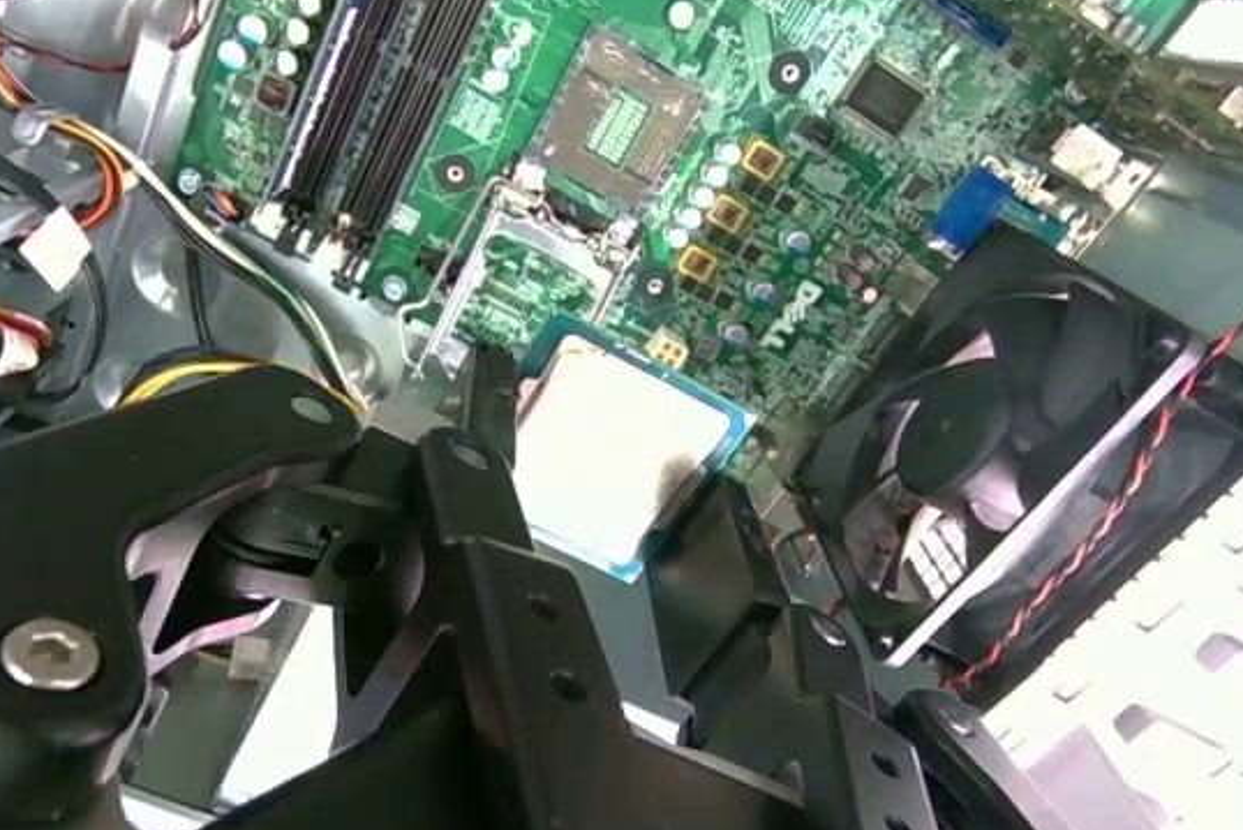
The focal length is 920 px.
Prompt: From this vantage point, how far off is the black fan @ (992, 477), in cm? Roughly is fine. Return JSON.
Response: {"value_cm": 21}

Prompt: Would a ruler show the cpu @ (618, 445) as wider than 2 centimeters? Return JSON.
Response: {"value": true}

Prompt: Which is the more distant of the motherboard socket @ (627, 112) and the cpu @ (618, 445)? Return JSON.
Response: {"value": "motherboard socket"}

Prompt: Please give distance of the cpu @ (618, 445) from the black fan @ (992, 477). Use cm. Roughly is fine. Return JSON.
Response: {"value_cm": 11}

